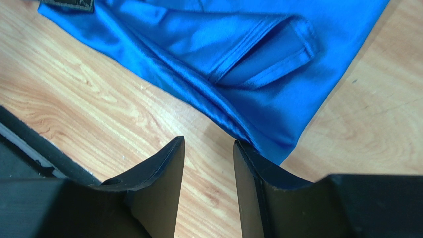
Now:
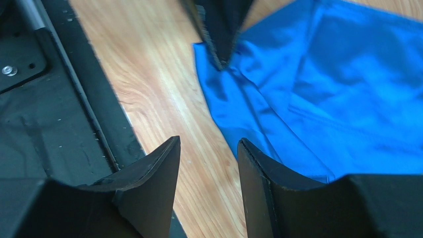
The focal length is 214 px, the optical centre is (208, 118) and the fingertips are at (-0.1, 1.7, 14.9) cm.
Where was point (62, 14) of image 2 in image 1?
out of view
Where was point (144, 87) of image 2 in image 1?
[48, 108]
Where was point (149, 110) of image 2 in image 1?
[64, 127]
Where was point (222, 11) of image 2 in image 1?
out of view
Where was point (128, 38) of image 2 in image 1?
[8, 70]
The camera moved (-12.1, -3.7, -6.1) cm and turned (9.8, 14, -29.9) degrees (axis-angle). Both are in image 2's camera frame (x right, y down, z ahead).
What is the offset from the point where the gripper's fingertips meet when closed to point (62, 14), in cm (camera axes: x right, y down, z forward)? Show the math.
Same point in image 1: out of view, so can't triangulate
Depth by eye ~ 25.3 cm
Right of the camera ~ -17.6 cm
Down from the camera ~ -12.4 cm
From the fingertips = (right, down, depth) - fingertips = (-17.6, -12.4, 25.3) - (-0.1, 1.7, 14.9) = (-17.5, -14.1, 10.4) cm
Between the fingers? no
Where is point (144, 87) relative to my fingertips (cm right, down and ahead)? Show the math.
Same point in image 1: (48, 108)
Lens distortion: small
Corrected for the turn = (48, 108) rotated by (-9.8, -14, 29.9) degrees = (-19, 34)
Shift in x = -19 - 144 = -163 px
Pixels from centre = -19 - 208 = -227 px
Depth = (focal length * move right - pixels from centre * move ahead) / shift = (214 * (-12.1) - (-227) * (-6.1)) / (-163) = (-2589.4 - 1384.7) / (-163) = -3974.1 / (-163) = 24.4 cm
Right of the camera = (x - centre x) * depth / focal length = (144 - 208) * 24.4 / 214 = -7.3 cm
Down from the camera = (y - centre y) * depth / focal length = (87 - 118) * 24.4 / 214 = -3.5 cm
From the fingertips = (right, down, depth) - fingertips = (-7.3, -3.5, 24.4) - (-0.1, 1.7, 14.9) = (-7.2, -5.2, 9.5) cm
Between the fingers? no
